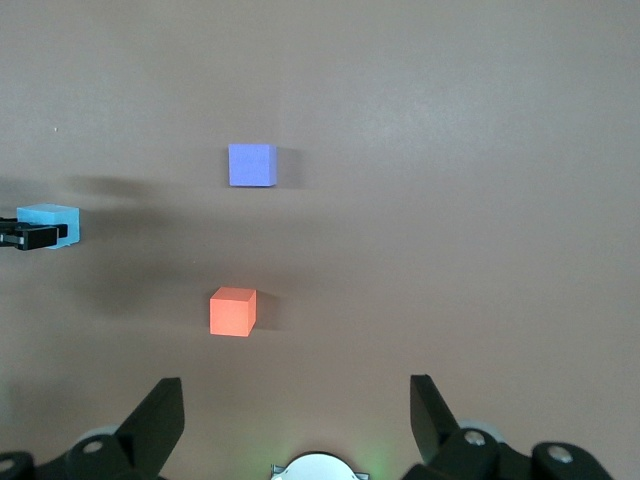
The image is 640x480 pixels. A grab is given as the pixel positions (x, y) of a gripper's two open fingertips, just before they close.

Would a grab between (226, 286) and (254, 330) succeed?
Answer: Yes

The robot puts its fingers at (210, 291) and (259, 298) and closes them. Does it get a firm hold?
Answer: Yes

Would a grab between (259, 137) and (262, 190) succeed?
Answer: Yes

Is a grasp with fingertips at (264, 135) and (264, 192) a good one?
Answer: Yes

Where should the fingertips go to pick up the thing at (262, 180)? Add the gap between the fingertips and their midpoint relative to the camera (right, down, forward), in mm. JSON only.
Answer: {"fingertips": [[252, 135], [253, 192]], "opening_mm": 86, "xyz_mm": [-105, -116, 584]}

